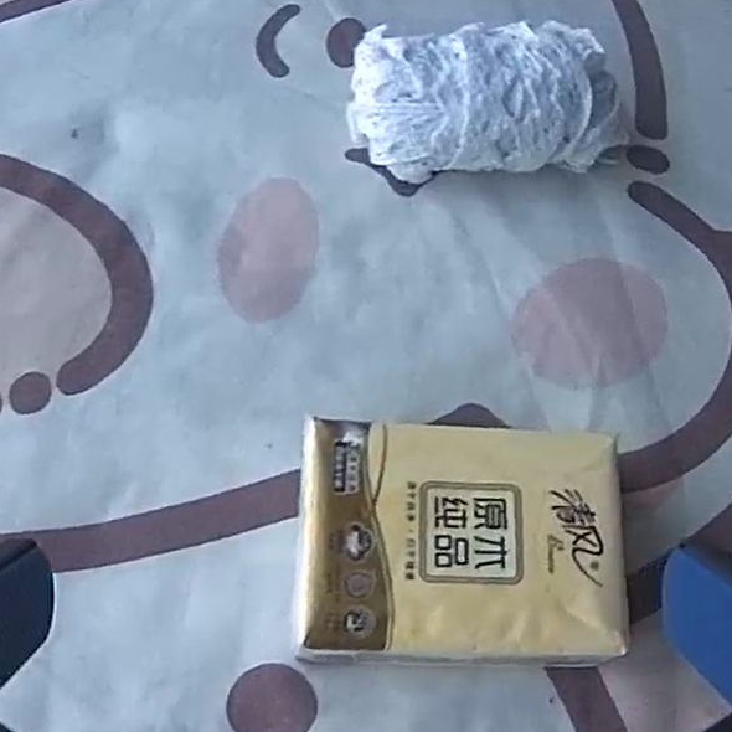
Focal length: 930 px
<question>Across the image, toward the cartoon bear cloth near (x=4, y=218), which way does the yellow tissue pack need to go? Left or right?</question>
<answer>Left</answer>
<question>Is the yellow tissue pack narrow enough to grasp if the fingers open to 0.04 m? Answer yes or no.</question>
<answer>No</answer>
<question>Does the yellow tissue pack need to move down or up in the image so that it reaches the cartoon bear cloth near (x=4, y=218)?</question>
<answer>Up</answer>
